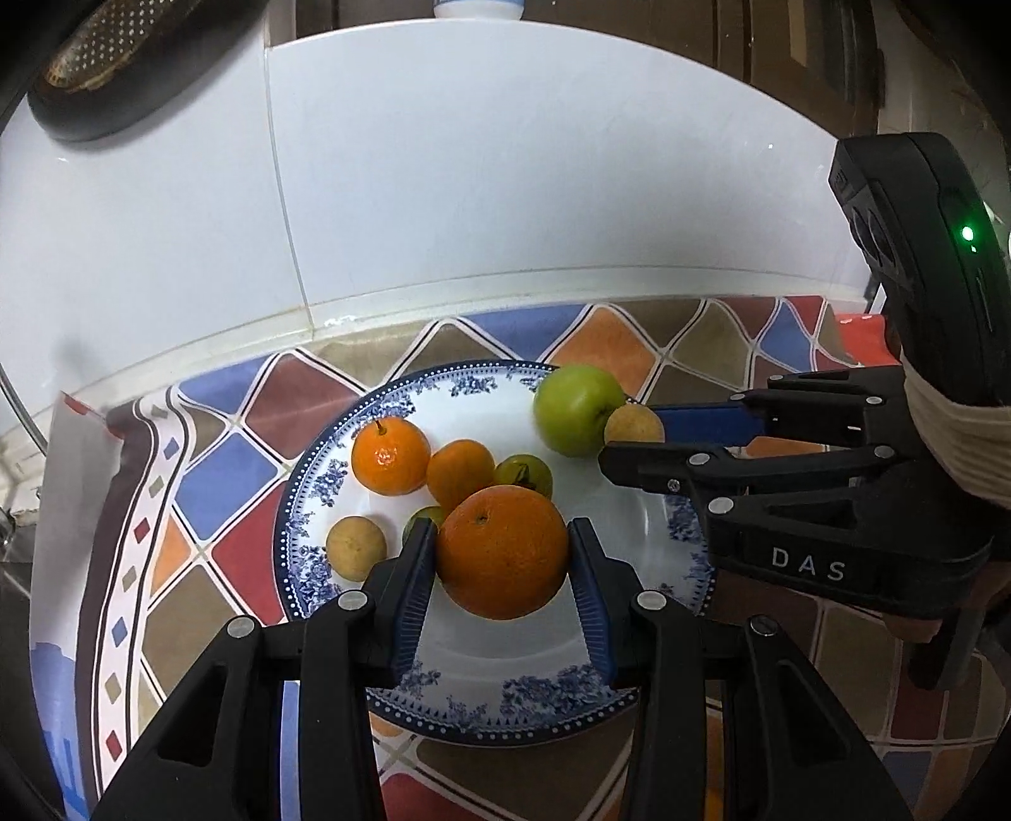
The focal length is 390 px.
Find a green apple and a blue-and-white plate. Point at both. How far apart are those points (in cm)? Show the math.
Green apple: pixel (577, 400), depth ≈ 18.8 cm
Blue-and-white plate: pixel (486, 683), depth ≈ 12.3 cm
Difference in the image plane ≈ 11.7 cm
Depth difference = 18.8 - 12.3 = 6.5 cm
Straight-line distance = √(difference in the image plane² + depth difference²) = √(11.7² + 6.5²) = 13.4 cm
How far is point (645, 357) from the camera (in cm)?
27.9
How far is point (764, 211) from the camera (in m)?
0.260
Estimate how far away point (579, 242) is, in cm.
25.5
